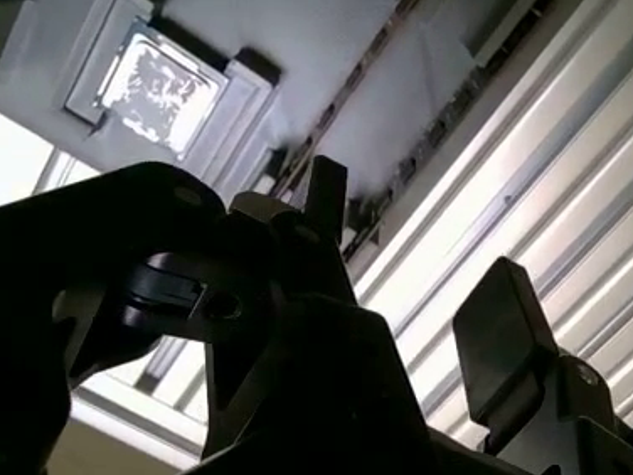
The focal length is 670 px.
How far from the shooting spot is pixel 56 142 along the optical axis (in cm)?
27.3

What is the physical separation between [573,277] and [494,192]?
54 mm

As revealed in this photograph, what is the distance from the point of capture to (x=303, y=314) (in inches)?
3.83

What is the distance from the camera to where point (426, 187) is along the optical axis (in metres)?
0.266

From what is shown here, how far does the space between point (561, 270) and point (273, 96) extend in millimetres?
142

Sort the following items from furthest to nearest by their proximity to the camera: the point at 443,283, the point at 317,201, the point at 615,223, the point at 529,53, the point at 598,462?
the point at 443,283, the point at 615,223, the point at 529,53, the point at 317,201, the point at 598,462

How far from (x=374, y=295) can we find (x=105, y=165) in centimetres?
12.4

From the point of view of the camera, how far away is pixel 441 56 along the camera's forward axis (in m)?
0.240

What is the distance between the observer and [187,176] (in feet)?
0.384

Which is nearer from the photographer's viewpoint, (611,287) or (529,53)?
(529,53)

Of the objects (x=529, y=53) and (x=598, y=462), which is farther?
(x=529, y=53)

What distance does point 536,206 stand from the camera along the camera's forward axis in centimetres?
26.9

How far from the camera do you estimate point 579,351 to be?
297mm

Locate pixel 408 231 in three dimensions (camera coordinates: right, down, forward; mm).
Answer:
(39, -2, 280)

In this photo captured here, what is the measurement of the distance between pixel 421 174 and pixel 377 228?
0.028 metres

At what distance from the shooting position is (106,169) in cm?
27.7

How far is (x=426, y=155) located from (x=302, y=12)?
0.069 metres

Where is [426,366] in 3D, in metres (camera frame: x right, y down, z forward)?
(0.052, 0.061, 0.310)

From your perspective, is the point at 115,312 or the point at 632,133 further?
the point at 632,133

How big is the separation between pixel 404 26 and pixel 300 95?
0.150ft

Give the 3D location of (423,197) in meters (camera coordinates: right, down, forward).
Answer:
(0.043, -0.016, 0.268)

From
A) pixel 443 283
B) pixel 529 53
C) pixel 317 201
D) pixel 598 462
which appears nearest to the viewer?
pixel 598 462

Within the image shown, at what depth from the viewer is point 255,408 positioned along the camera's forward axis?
88 mm
